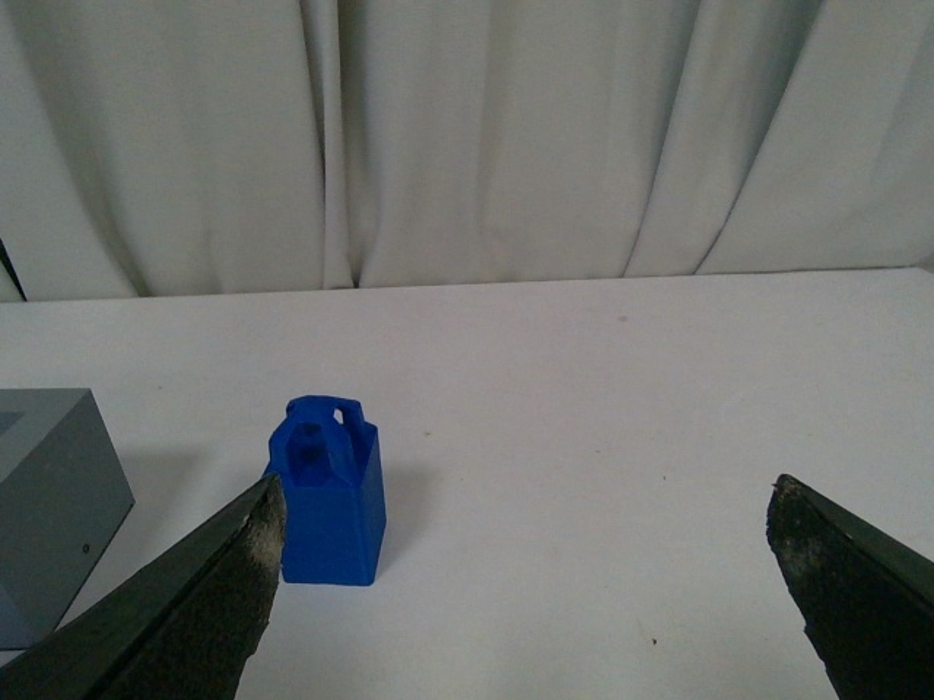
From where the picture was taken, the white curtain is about 19.5 in away.
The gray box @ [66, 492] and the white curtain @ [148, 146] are 13.5 in apart.
